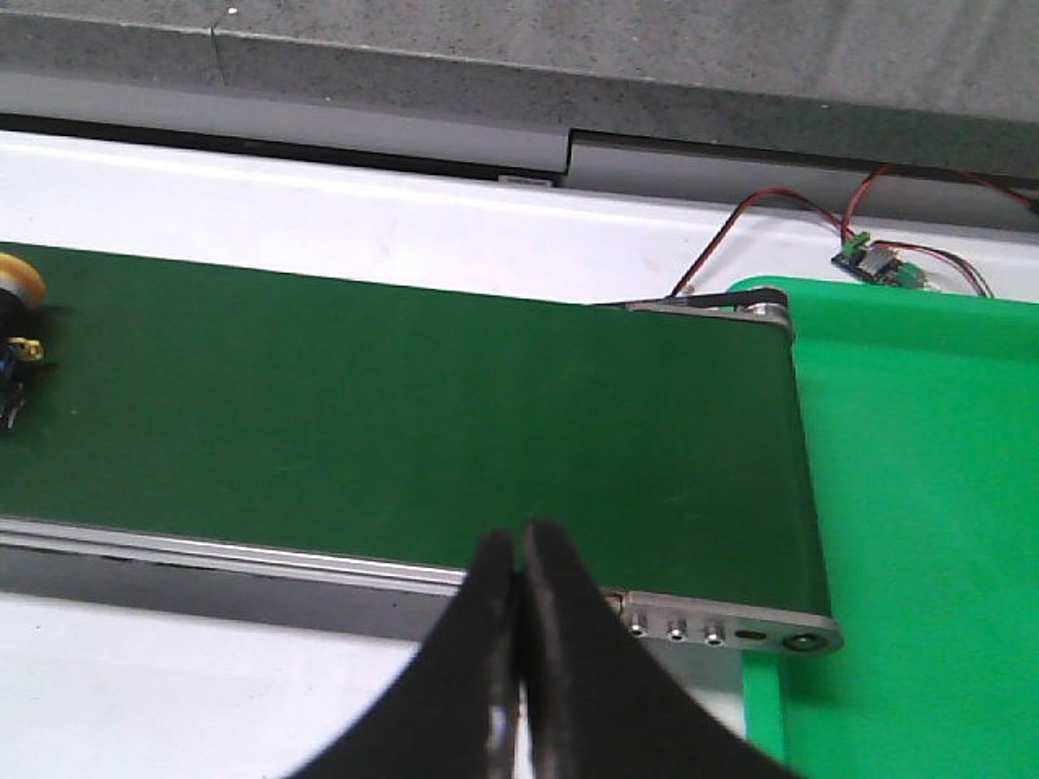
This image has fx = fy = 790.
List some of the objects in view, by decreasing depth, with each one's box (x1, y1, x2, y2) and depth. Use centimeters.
1. bright green tray: [740, 279, 1039, 779], 43.7 cm
2. dark green board: [0, 247, 828, 613], 34.0 cm

